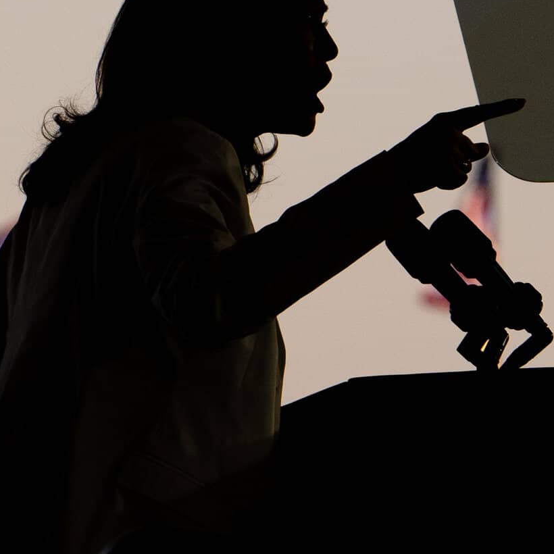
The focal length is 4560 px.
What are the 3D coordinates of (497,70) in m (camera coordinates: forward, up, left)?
(6.19, 0.28, -0.30)

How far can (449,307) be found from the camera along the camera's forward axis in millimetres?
5210

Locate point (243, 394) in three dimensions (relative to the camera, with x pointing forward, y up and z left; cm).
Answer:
(481, -12, 4)

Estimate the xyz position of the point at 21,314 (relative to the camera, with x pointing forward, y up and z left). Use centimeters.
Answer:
(500, -4, 28)

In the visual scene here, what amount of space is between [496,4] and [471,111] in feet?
4.28

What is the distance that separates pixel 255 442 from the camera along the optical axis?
478cm

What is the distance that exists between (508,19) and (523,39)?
4cm

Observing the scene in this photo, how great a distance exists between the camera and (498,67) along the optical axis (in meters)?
6.19

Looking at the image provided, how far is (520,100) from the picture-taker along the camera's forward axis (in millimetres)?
5131

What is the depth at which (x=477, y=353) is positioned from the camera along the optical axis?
5.14m

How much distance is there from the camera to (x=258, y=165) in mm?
5539

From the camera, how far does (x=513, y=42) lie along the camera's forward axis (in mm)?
6217

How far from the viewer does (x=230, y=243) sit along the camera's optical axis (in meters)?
4.78

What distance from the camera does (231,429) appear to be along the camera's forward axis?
4750 mm
